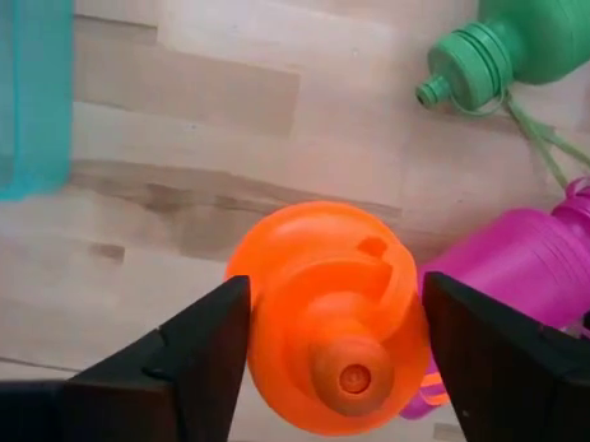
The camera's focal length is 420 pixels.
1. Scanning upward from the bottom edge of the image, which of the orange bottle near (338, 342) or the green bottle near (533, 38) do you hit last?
the green bottle
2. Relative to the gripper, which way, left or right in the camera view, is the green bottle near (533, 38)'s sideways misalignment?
right
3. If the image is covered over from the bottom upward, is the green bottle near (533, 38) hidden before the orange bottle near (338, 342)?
no
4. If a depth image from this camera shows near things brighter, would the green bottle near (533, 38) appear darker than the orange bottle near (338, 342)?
yes
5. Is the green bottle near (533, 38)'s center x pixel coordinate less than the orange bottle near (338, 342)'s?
no
